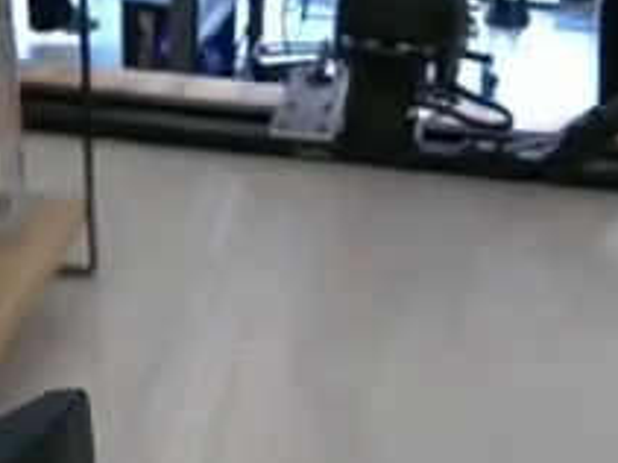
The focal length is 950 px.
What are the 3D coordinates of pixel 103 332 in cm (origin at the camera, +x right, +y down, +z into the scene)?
(-10.9, 5.4, 50.5)

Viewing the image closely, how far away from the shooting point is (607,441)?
45.3 centimetres

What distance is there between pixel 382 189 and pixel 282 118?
11.5 cm

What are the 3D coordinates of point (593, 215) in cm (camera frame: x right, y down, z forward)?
(20.8, -1.1, 69.0)

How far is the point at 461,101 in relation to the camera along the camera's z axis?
2.602 feet

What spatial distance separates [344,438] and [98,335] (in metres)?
0.15

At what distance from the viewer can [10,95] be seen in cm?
46.1

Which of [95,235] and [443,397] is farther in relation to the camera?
[95,235]

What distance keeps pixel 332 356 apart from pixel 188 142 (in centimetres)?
30.1

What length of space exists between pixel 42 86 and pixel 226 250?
29.2 cm

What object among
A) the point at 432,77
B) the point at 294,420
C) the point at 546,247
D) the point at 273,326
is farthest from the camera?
the point at 432,77

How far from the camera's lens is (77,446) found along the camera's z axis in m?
0.10

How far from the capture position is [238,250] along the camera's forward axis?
60.2 cm

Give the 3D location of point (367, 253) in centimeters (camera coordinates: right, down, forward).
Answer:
(3.8, 1.5, 61.1)

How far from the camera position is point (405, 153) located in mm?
740

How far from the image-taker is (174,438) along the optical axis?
0.43 metres

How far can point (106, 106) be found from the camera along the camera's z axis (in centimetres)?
78.1

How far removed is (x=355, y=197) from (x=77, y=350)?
26.4 cm

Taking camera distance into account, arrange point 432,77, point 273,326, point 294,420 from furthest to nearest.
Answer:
point 432,77 > point 273,326 > point 294,420

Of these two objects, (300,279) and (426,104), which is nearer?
(300,279)

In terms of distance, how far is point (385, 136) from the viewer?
2.415 ft

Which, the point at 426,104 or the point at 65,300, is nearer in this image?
the point at 65,300

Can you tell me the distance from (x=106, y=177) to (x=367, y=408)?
309 millimetres
